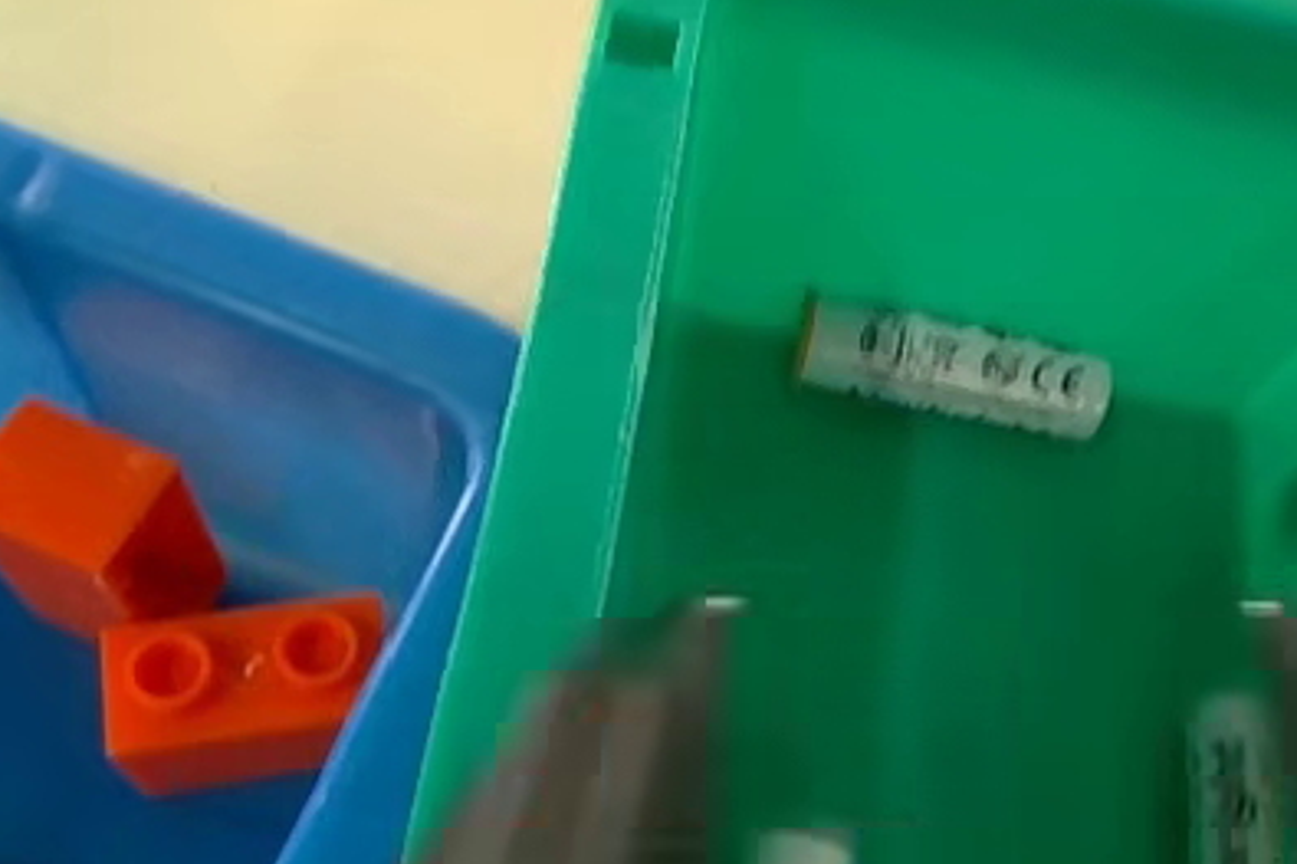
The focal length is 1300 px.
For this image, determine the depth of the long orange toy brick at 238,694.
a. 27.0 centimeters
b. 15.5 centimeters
b
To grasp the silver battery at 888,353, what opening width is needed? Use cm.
1.4 centimeters
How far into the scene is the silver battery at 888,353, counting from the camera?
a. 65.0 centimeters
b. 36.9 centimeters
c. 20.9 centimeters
c
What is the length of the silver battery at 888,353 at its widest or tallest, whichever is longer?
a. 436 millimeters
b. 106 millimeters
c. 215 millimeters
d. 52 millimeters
d
